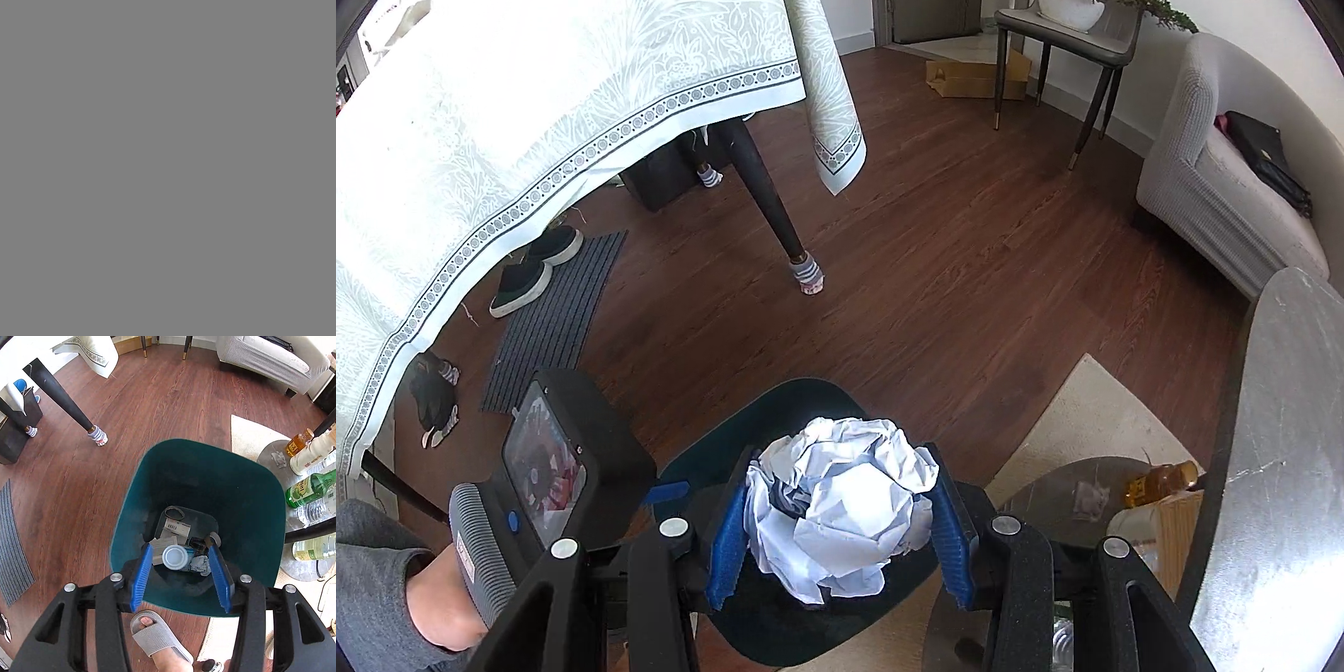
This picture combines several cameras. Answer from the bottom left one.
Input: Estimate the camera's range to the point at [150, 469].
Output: 0.243m
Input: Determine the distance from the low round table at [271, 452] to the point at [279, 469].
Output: 0.058m
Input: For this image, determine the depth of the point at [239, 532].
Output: 0.325m
